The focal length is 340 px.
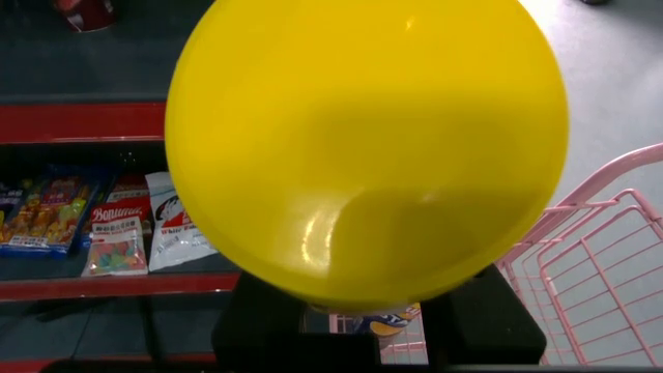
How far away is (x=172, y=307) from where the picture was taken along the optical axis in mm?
1042

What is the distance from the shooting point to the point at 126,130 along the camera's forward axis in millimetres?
361

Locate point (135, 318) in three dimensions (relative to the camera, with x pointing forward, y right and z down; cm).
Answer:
(102.9, -57.8, 38.4)

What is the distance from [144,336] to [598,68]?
8.881ft

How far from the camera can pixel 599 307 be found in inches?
46.10

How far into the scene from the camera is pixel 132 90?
1.173 ft

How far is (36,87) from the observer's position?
1.206 feet

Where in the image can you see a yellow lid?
[369,145]

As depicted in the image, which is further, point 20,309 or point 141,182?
point 20,309

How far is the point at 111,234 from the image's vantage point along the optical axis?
27.52 inches

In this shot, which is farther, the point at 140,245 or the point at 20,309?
the point at 20,309

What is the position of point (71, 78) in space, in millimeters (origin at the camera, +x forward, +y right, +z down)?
(377, -283, -126)

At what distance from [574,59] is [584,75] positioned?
14.9cm

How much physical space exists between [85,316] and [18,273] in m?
0.429

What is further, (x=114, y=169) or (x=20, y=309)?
(x=20, y=309)

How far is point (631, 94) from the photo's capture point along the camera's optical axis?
1.935 metres

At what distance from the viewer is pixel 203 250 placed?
0.690 metres

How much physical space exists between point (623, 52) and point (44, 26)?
288.5 centimetres
